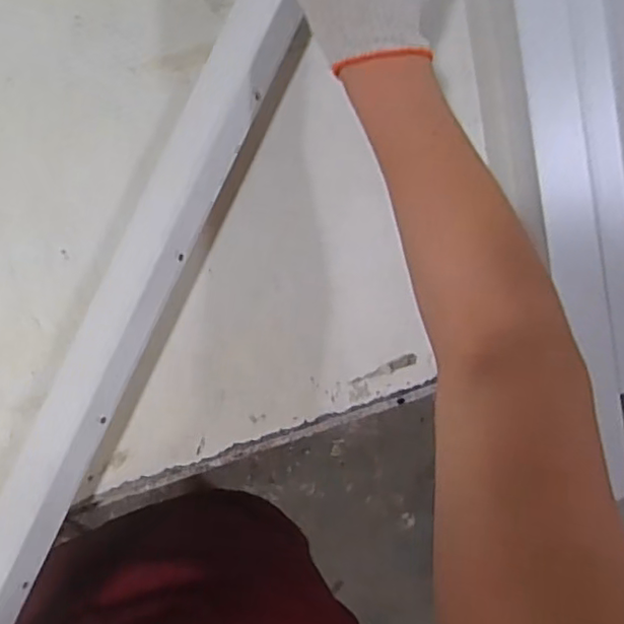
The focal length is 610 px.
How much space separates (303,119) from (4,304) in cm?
27.3

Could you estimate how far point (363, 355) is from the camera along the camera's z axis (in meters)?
0.503

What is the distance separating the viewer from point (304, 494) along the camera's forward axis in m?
1.353

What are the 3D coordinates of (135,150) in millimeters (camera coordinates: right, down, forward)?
(-135, -121, 451)

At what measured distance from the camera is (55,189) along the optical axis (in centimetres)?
43.5

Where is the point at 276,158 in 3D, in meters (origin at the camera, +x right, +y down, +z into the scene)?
(-0.031, -0.119, 0.488)

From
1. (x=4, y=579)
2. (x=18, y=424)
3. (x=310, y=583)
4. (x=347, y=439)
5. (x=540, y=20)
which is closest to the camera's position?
(x=4, y=579)

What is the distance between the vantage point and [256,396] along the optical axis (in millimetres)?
478

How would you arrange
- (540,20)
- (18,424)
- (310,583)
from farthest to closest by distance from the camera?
(310,583) > (540,20) > (18,424)

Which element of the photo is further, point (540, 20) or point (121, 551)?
point (121, 551)

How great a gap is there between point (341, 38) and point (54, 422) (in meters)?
0.320

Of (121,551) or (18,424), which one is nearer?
(18,424)

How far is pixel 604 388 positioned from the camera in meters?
0.541

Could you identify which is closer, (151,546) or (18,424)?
(18,424)

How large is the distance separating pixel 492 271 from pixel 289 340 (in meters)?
0.184

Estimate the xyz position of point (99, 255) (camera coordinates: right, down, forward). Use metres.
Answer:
(-0.161, -0.043, 0.443)

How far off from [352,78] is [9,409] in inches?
13.21

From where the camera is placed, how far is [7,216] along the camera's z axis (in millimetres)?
425

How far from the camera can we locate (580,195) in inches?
21.14

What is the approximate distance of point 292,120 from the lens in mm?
494

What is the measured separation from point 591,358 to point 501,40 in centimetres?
27.0

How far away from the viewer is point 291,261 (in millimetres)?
486

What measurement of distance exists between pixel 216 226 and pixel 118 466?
0.201 m
